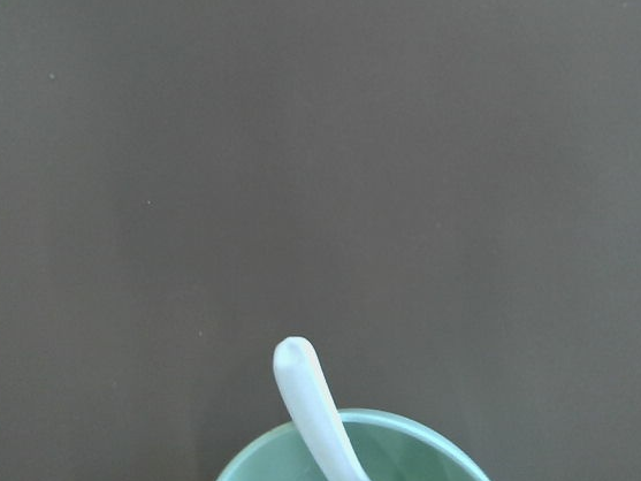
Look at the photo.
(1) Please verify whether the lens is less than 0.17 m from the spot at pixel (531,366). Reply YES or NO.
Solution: NO
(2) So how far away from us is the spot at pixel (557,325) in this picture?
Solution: ~238 mm
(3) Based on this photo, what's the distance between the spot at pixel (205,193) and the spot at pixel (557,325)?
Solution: ~185 mm
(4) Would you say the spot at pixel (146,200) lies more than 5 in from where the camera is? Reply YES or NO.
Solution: YES
